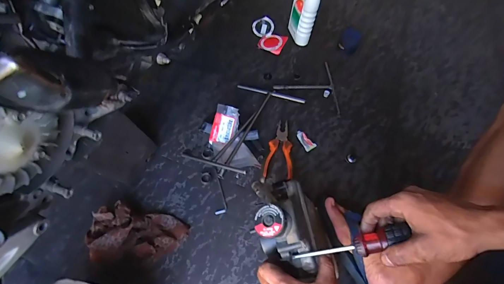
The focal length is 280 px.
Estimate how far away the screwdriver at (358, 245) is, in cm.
37.4
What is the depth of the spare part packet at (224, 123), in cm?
68.6
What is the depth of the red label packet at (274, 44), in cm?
88.9
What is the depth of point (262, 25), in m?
0.913
